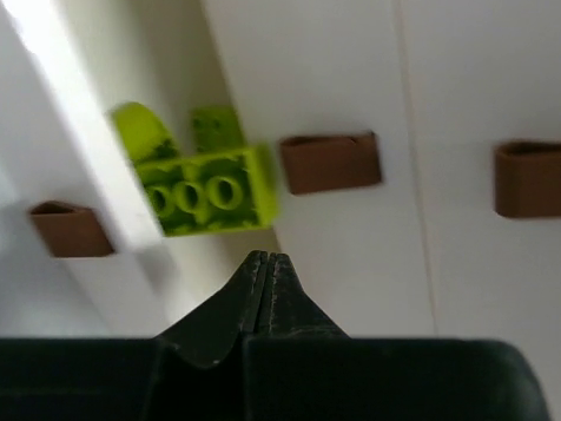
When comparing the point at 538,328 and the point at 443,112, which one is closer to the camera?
the point at 443,112

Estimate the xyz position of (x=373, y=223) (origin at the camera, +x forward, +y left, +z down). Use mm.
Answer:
(180, -36, 5)

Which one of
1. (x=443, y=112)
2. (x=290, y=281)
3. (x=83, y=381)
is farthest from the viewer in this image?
(x=443, y=112)

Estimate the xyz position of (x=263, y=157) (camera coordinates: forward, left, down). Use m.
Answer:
(0.186, 0.007, -0.021)

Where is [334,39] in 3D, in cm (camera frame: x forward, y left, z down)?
(14.6, -1.7, -5.4)

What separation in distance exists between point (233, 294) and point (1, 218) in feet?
0.477

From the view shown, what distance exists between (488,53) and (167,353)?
0.117m

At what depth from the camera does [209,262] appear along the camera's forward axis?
288mm

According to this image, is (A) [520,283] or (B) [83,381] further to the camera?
(A) [520,283]

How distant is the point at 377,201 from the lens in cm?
17.2

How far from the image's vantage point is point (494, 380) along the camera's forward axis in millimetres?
32

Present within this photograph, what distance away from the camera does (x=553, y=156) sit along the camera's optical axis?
120mm

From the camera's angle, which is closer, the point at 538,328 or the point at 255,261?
the point at 255,261

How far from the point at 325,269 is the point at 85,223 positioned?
106 mm

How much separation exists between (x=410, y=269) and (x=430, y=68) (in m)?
0.083

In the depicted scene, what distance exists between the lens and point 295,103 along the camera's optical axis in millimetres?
168

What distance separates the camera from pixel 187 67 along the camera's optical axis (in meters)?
0.249

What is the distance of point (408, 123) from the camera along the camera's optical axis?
14.6cm

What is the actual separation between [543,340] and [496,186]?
0.237 feet

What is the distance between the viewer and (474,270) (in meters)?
0.166

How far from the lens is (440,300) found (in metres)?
0.185

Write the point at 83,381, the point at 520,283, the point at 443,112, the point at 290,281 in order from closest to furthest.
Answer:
the point at 83,381
the point at 290,281
the point at 443,112
the point at 520,283
